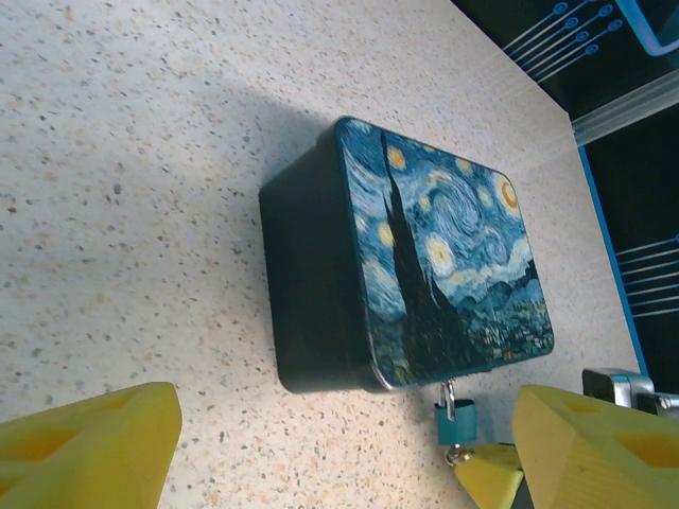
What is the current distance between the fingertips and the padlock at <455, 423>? approx 181 mm
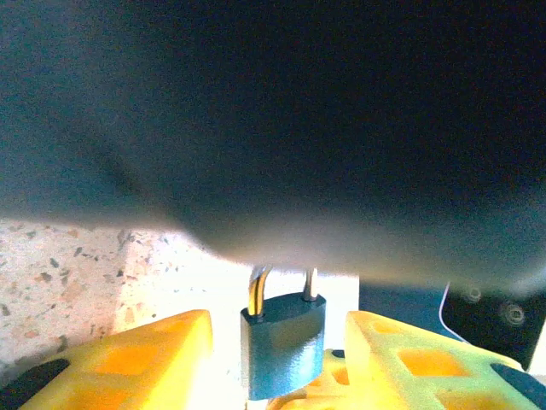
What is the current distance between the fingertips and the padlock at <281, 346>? approx 8 mm
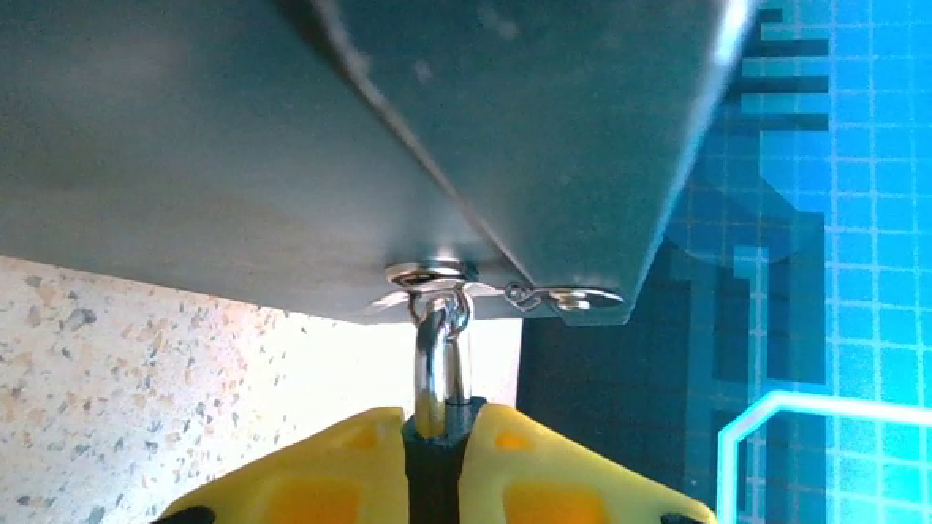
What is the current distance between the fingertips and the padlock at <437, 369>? approx 15 mm
